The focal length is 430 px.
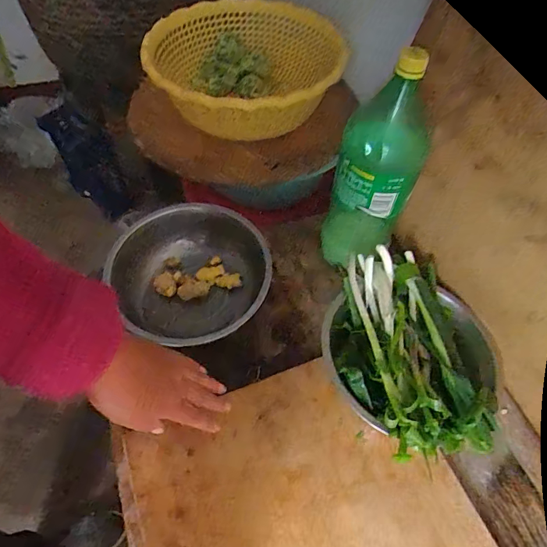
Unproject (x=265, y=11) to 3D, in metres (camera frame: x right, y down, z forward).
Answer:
(-0.017, -0.521, 0.847)

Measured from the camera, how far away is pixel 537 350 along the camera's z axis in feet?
1.735

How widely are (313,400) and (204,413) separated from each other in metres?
0.140

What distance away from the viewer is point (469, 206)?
1.849 feet

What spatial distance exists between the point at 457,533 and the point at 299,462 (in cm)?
18.4

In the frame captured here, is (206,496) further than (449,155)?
No

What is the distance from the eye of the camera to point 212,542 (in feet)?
1.492

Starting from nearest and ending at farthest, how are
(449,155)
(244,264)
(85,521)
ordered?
(449,155) → (244,264) → (85,521)

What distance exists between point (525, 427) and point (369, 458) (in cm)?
19.6

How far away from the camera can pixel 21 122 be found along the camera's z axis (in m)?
1.543

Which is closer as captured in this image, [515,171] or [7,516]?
[515,171]

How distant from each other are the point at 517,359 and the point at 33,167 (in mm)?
1753

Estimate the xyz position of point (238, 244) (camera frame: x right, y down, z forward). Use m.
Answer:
(-0.055, -0.045, 0.672)

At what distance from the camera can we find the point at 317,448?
0.515 meters

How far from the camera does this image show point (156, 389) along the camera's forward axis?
17.55 inches

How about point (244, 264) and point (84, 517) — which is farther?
point (84, 517)

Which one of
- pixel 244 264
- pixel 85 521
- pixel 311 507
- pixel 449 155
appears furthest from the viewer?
pixel 85 521

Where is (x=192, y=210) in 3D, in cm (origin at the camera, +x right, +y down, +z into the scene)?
(-12.7, -9.8, 66.4)

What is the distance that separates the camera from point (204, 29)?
0.909 m

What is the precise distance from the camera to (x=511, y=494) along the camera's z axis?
0.492 m

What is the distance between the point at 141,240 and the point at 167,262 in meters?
0.069

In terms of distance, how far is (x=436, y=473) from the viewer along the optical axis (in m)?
0.489

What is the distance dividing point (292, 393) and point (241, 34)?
2.642 feet
